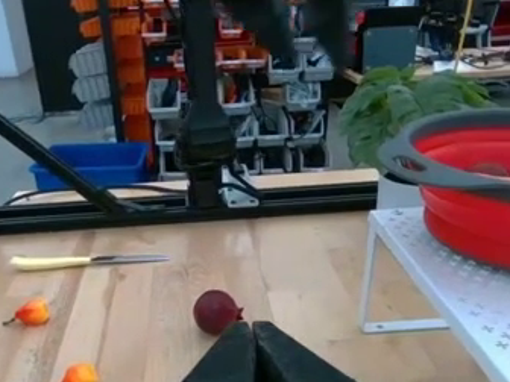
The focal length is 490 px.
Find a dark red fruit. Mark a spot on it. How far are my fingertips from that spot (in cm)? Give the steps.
Where the fingertips would meet: pixel (246, 340), depth ≈ 10.9 cm
Dark red fruit: pixel (216, 306), depth ≈ 51.5 cm
Forward = object depth − fingertip depth = 51.5 − 10.9 = 40.6 cm
Right of the fingertips ≈ 0.8 cm
Down from the fingertips ≈ 3.4 cm
Distance = √(forward² + right² + down²) = √(40.6² + 0.8² + 3.4²) = 40.7 cm
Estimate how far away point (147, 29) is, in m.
2.42
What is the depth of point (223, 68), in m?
2.23
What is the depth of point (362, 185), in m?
0.81
